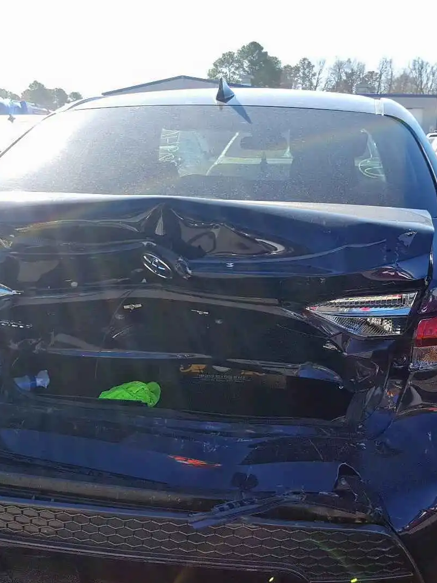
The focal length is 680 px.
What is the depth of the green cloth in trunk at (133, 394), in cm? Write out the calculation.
Opposite edges: (101, 391), (159, 400)
Actual span ≈ 16.8 cm
Span in pixels = sqrt((159 - 101)^2 + (400 - 391)^2) = 59 px
Distance from the camera = focal length * actual span / span in pixels = 680 * 16.8 / 59 = 193.6 cm
